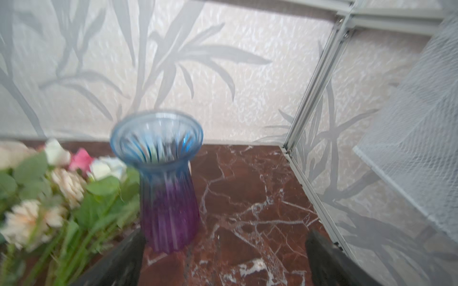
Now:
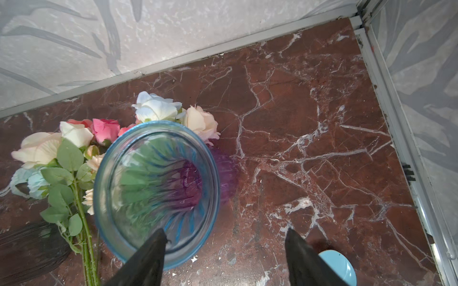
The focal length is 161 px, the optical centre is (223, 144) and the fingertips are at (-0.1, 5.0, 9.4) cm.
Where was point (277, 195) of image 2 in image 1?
[233, 253]
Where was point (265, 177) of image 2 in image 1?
[223, 234]
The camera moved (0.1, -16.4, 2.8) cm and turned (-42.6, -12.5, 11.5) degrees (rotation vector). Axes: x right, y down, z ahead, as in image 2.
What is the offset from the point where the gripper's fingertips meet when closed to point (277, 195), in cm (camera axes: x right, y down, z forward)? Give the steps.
Match in image 1: (233, 253)
Lens distortion: small
Without the rotation = (233, 253) rotated by (42.6, 12.5, -11.5) degrees = (274, 115)
Parallax in y = 115 − 195 = -80 px
Pixels from centre = 115 − 144 = -29 px
Depth = (focal length × move down − pixels from centre × move ahead) ÷ parallax = (161 × (-16.4) − (-29) × 2.8) ÷ (-80) = (-2640.4 − (-81.2)) ÷ (-80) = -2559.2 ÷ (-80) = 32.0 cm
Right of the camera ≈ 10.9 cm
Down from the camera ≈ 9.5 cm
From the fingertips = (right, down, depth) − fingertips = (10.9, 9.5, 32.0) − (-0.1, 5.0, 9.4) = (11.0, 4.5, 22.6) cm
Would the fingertips close on that exact spot? no
